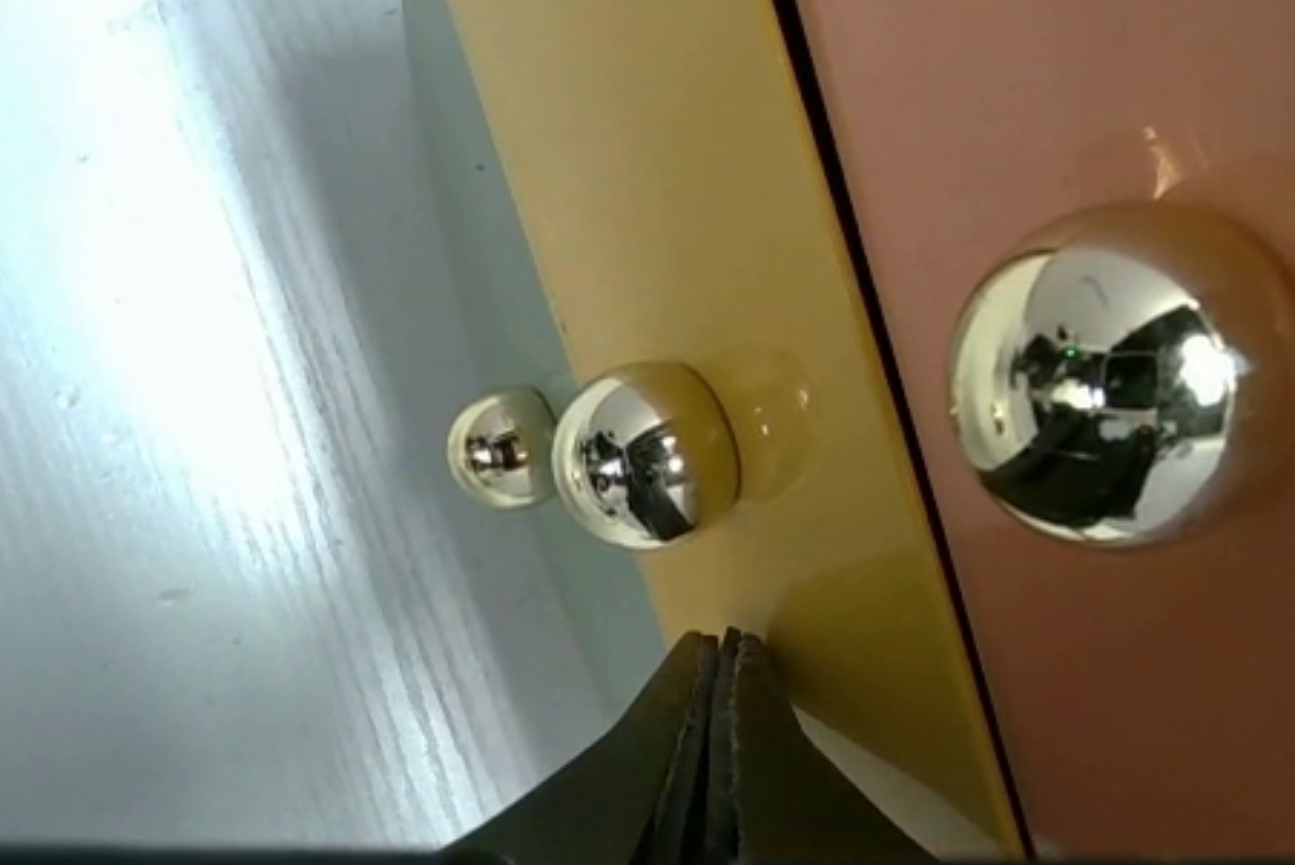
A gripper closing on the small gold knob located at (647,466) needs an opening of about 0.021 m.
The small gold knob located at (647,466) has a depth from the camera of 0.125 m.
